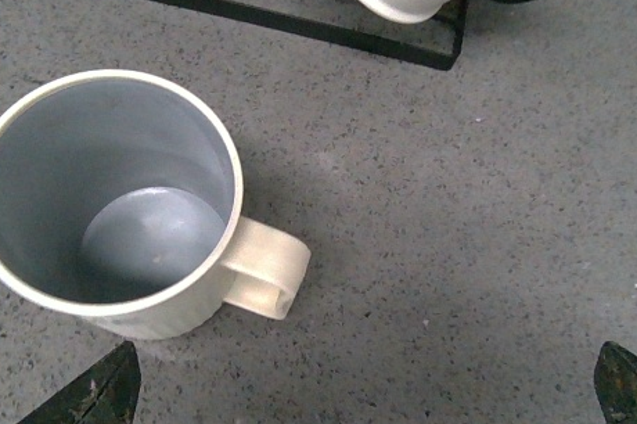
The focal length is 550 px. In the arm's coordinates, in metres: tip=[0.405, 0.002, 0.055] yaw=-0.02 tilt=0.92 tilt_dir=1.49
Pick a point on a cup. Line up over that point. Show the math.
Cup: pixel (111, 202)
Going straight down, the gripper lands at: (296, 418)
Offset right in the image ≈ -0.094 m
Offset up in the image ≈ 0.096 m
Image right, in the arm's axes = (cos(yaw), sin(yaw)) = (cos(-0.02), sin(-0.02)) = (1.000, -0.020)
Image up, in the arm's axes = (-sin(yaw), cos(yaw)) = (0.020, 1.000)
Move = offset right * image right + offset up * image up = -0.094 * (1.000, -0.020) + 0.096 * (0.020, 1.000) = (-0.092, 0.098) m
New position = tip + move = (0.405, 0.002) + (-0.092, 0.098) = (0.313, 0.100) m
Length of the move = sqrt((-0.092)^2 + 0.098^2) = 0.134 m
Lined up before moving (within 0.02 m)? 0.134 >= 0.02, so no
